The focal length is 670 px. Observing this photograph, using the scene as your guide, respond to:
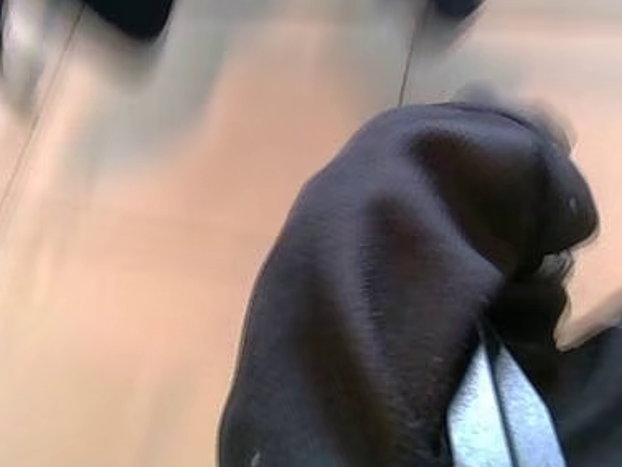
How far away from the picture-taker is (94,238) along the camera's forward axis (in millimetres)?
834

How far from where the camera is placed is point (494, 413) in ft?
0.256

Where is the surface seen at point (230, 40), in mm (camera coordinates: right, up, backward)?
(-108, 260, -876)

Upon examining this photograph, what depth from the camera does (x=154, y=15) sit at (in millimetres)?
827

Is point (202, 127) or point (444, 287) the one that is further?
point (202, 127)

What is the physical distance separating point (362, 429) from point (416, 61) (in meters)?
0.758

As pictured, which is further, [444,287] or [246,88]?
[246,88]

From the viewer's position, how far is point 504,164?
0.375 ft

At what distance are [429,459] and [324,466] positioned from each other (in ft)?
0.041

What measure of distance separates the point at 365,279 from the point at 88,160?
836 mm

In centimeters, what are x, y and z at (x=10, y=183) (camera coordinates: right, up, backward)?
(-39.1, 6.6, -87.6)

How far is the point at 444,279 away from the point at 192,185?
2.482 ft

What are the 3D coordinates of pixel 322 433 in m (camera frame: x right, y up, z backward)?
(0.001, -0.023, -0.080)

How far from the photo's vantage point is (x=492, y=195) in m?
0.113

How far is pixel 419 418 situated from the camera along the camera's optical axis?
76mm

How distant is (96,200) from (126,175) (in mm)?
48

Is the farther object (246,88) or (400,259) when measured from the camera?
(246,88)

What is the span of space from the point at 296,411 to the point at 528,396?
28 mm

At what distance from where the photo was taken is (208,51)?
88.1 cm

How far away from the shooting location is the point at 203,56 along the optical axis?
88.2 cm

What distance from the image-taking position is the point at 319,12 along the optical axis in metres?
0.856
